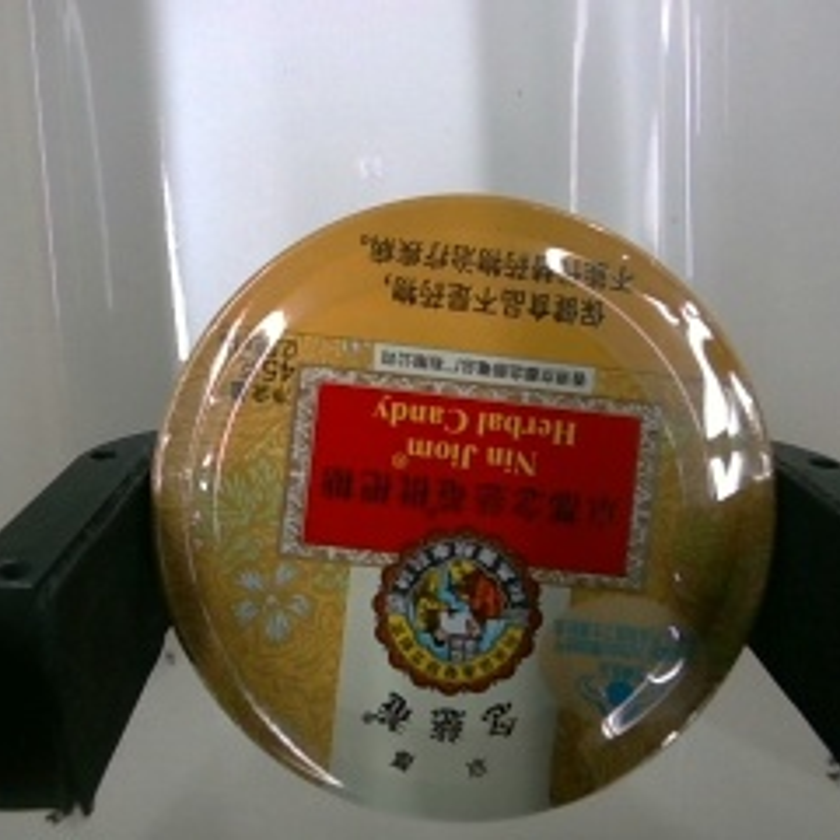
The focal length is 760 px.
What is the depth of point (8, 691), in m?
0.066
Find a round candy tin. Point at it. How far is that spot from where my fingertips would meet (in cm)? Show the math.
Where the fingertips would meet: at (433, 463), depth: about 11.2 cm
Round candy tin: at (463, 467), depth: about 8.0 cm
Ahead = object depth - fingertip depth = 8.0 - 11.2 = -3.2 cm
Right of the fingertips: about 0.1 cm
Down from the fingertips: about -0.2 cm
Total distance = sqrt(ahead^2 + right^2 + down^2) = sqrt((-3.2)^2 + 0.1^2 + (-0.2)^2) = 3.2 cm
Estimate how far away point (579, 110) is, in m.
0.183
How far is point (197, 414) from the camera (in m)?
0.081
